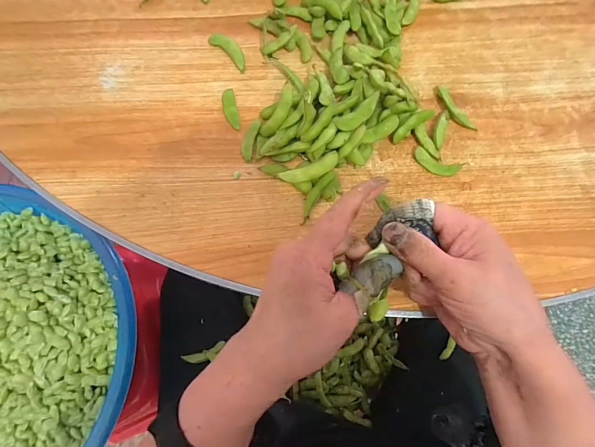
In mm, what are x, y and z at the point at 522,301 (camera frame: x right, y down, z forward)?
(136, 47, 199)

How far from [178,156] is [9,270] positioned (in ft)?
0.836

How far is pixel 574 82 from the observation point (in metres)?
0.350

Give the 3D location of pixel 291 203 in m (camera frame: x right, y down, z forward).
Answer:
(-0.006, -0.018, 0.302)

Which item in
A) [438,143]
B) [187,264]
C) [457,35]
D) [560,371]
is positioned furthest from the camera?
[457,35]

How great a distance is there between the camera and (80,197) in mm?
291

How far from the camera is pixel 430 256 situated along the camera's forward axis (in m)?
0.215

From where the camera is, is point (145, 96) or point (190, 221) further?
point (145, 96)

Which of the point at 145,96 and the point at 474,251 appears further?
the point at 145,96

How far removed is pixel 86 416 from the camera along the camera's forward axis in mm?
377

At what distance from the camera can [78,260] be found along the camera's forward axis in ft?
1.352

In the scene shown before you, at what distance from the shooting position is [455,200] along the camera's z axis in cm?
30.8

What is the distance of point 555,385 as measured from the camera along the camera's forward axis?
0.204m

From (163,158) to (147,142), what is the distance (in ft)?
0.075

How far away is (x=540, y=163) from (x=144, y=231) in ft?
1.241

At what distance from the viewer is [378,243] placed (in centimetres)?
23.8

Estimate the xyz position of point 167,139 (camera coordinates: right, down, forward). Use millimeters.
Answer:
(-124, -81, 315)

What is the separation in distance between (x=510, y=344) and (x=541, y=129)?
245 mm

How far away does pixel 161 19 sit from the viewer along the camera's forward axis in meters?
0.354

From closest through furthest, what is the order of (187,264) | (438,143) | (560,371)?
1. (560,371)
2. (187,264)
3. (438,143)

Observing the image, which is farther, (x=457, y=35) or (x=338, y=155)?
(x=457, y=35)

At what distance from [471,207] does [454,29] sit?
0.209 meters

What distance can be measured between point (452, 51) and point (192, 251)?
13.40 inches
